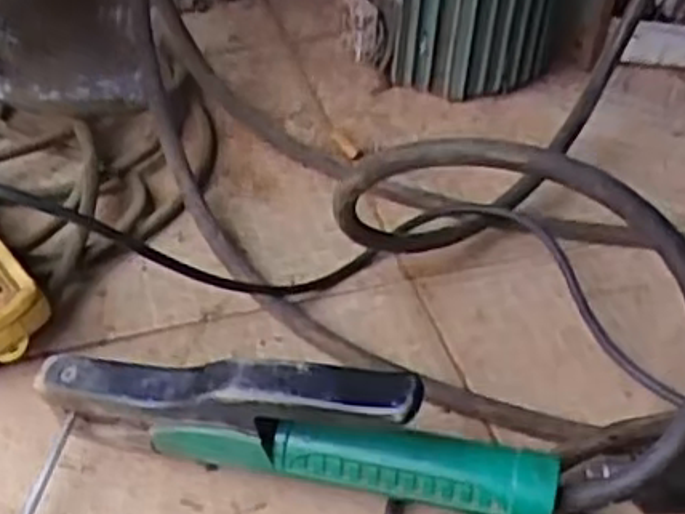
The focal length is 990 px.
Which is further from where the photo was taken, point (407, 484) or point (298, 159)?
point (298, 159)

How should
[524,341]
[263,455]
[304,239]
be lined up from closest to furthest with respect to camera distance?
[263,455] → [524,341] → [304,239]

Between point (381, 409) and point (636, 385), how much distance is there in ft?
0.611

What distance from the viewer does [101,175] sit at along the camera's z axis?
695mm

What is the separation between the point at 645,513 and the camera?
1.637 feet

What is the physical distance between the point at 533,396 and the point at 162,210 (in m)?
0.273

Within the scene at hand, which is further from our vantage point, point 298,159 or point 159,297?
point 298,159

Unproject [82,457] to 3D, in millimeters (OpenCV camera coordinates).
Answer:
(-137, 105, 522)

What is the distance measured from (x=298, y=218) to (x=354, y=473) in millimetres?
235

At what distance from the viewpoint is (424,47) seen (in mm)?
754

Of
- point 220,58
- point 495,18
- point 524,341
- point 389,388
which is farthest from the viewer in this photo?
point 220,58

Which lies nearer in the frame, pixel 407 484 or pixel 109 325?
pixel 407 484

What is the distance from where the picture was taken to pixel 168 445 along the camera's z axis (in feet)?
1.640

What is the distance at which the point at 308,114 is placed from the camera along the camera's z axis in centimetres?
77.1

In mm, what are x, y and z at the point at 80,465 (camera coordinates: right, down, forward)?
(-137, 109, 519)

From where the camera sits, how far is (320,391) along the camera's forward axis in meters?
0.439

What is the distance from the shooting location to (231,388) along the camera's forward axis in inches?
17.99

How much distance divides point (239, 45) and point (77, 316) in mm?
346

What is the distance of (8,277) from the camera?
21.78 inches

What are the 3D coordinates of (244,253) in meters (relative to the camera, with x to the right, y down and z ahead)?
(-0.063, -0.002, 0.633)

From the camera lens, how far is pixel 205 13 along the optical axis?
0.916 meters

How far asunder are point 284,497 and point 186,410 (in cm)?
6.9

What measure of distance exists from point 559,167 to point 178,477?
250 mm
